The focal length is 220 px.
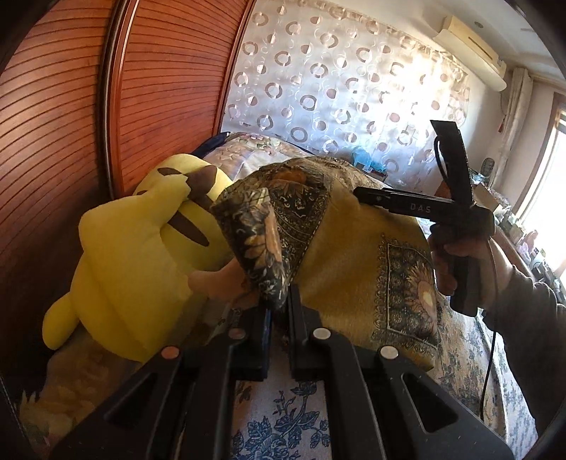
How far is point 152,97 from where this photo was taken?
427 millimetres

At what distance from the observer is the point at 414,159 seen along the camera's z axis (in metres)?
1.67

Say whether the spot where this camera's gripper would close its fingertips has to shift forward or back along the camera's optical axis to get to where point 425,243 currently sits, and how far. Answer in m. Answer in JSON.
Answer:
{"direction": "forward", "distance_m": 0.037}

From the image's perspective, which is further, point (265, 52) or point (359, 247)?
point (265, 52)

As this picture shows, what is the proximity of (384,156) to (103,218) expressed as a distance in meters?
2.05

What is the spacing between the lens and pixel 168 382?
48mm

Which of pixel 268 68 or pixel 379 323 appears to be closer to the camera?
pixel 379 323

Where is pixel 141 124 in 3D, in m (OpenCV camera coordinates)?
(-0.375, -0.295, 0.440)

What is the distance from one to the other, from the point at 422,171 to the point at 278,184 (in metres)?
2.14

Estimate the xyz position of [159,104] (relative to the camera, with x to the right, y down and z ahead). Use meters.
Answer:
(-0.352, -0.376, 0.475)

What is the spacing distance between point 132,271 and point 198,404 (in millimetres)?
186

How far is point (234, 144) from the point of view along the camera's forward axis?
0.98 m

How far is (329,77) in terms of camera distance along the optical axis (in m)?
1.42

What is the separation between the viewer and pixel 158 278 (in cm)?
20.1

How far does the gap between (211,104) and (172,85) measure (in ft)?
1.15

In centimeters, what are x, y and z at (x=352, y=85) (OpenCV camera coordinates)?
(59.3, -123.5, 142.7)

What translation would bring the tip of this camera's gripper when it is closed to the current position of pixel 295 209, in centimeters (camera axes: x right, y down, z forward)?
(1.1, -5.3, 2.3)

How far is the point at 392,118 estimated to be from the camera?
153.1 centimetres

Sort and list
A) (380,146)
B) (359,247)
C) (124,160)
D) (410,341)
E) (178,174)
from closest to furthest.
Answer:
(410,341) < (359,247) < (178,174) < (124,160) < (380,146)

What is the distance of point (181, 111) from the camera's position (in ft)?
1.99

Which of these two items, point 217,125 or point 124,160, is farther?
point 217,125

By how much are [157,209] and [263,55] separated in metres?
1.85

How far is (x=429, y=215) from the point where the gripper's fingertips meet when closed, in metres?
0.14

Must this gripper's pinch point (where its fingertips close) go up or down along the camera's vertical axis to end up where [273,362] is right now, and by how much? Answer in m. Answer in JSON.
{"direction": "down", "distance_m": 0.043}

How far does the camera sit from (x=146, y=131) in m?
0.48

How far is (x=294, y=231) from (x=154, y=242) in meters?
0.17

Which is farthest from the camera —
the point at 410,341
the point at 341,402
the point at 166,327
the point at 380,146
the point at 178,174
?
the point at 380,146
